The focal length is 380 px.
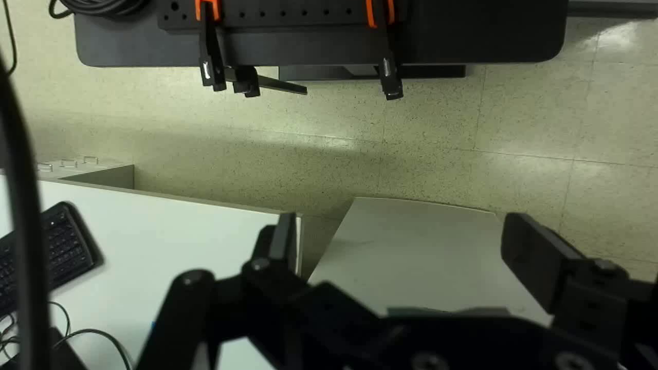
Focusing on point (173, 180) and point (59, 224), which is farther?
point (173, 180)

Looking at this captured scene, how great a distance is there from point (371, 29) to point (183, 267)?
23.64 inches

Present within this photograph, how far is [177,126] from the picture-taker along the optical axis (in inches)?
65.37

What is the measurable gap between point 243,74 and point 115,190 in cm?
44.5

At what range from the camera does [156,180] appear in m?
1.735

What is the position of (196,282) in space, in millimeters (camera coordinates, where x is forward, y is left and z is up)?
(102, 36, -26)

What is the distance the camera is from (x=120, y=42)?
20.17 inches

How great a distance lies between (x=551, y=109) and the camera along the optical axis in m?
1.239

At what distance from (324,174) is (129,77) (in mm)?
986

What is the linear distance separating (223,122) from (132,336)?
0.972m

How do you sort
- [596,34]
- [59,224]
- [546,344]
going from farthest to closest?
1. [596,34]
2. [59,224]
3. [546,344]

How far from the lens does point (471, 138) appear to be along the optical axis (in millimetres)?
1317

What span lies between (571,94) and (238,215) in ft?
3.711

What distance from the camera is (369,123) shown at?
4.620 feet

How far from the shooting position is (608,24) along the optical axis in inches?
45.66

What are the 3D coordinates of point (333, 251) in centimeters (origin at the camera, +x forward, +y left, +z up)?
(88.0, -0.8, -15.2)

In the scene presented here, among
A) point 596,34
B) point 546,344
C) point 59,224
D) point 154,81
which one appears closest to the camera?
point 546,344

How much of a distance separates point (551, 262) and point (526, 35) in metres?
0.376

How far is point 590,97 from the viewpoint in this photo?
1.208 m

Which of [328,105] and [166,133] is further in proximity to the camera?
[166,133]

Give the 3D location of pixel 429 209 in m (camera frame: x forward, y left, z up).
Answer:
(1.313, -0.345, -0.081)

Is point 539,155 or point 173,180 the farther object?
point 173,180

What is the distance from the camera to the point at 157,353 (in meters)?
0.080
